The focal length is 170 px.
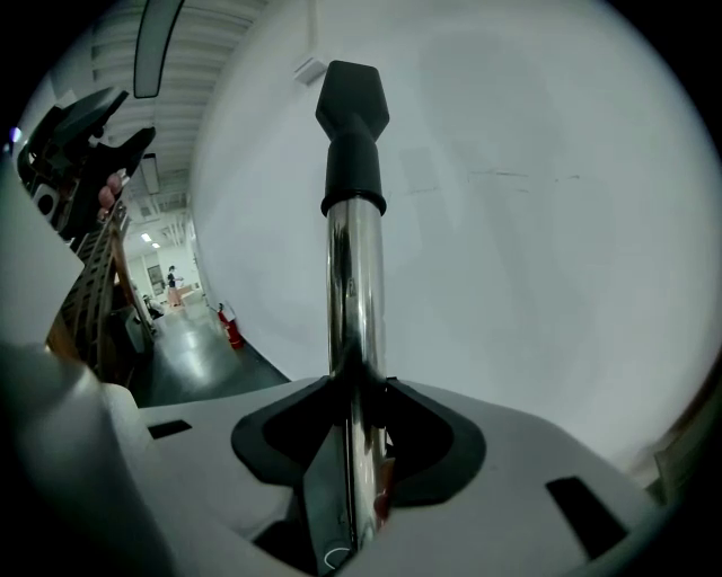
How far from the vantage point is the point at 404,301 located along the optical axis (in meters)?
0.333

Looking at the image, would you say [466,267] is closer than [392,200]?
Yes

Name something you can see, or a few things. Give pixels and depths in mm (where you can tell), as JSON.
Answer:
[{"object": "chrome vacuum wand", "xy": [351, 294], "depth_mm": 105}, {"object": "black flat nozzle", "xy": [351, 118]}]

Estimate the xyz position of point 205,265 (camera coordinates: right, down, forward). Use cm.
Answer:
(-212.1, -35.3, 186.5)

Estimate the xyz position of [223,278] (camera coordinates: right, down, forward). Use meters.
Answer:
(-1.169, -0.103, 1.240)

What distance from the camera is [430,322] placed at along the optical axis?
0.313 meters

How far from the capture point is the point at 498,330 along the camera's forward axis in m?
0.239

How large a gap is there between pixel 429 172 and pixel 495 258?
16.9 cm

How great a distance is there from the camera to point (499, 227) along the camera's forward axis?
0.647 feet

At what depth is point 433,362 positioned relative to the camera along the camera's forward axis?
334 millimetres

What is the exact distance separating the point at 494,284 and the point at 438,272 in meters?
0.094

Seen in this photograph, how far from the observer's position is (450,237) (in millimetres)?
246

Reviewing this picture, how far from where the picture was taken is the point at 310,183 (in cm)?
37.6

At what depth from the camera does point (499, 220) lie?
19.4cm

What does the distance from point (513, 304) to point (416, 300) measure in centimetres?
16.9

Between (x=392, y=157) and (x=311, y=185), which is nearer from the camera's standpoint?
(x=392, y=157)

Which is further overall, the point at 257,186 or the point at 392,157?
the point at 257,186

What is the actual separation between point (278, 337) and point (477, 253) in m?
0.894
